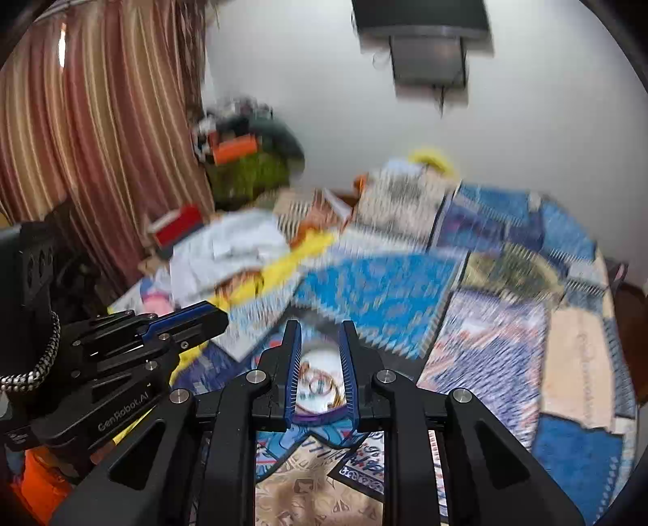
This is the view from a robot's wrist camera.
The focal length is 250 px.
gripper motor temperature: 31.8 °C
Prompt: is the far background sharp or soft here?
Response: Soft and a bit blurry

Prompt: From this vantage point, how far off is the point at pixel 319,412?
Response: 21.9 cm

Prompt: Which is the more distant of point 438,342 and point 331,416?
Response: point 438,342

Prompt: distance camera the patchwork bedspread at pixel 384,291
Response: 37.3 cm

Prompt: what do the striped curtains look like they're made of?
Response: They look like woven fabric.

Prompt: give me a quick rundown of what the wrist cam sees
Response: A black gripper is in front of a bed covered with a patchwork spread, with a small pale container holding jewelry-like items between its fingers. Another robot arm comes in from the left. Behind the bed are a pile of fabric and other stuff, striped curtains, and a white wall with a dark screen mounted up high.

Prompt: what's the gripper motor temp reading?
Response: The gripper motor is reading 31.8 °C.

